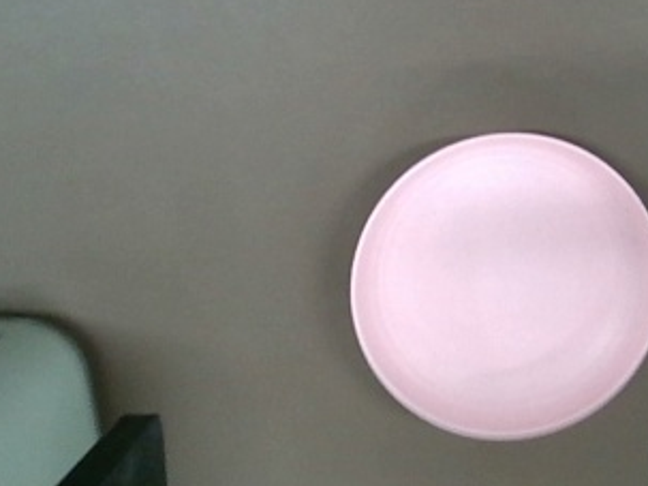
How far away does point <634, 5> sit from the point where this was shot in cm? 49.0
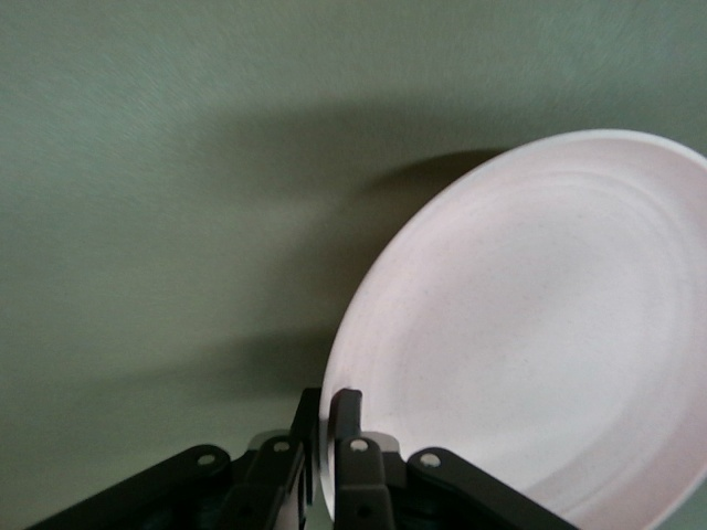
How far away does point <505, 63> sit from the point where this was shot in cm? 15.7
